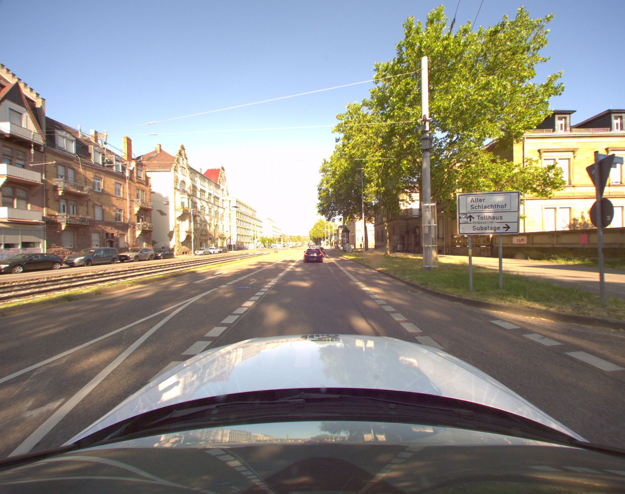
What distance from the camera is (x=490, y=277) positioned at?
8253mm

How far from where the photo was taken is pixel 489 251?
18560 millimetres

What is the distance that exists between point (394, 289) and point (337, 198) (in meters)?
25.7

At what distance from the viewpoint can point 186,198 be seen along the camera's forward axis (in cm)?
4608

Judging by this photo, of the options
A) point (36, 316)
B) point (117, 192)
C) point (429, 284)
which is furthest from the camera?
point (117, 192)

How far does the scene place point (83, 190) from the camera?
2652cm

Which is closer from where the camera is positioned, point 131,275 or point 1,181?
point 131,275

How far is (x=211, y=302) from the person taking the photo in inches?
258

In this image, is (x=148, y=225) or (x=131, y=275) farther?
(x=148, y=225)

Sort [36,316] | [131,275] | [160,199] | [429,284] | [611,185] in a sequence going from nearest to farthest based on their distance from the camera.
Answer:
[36,316], [429,284], [131,275], [611,185], [160,199]

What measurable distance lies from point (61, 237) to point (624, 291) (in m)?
39.2

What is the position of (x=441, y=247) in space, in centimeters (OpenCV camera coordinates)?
(1362, 21, 2559)

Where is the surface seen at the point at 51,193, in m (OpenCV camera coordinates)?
(-26.64, -5.16, 23.47)

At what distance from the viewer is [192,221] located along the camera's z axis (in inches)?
1901

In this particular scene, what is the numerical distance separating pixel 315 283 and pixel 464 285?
207 inches

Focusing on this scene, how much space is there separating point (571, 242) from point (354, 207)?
83.7 ft

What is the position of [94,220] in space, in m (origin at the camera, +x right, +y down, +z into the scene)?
(-26.74, -2.97, 28.14)

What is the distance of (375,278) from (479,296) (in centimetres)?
511

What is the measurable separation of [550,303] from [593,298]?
4.63ft

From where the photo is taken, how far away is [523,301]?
216 inches

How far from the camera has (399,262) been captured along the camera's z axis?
1722cm

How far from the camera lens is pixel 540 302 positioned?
208 inches

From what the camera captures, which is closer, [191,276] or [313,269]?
[191,276]
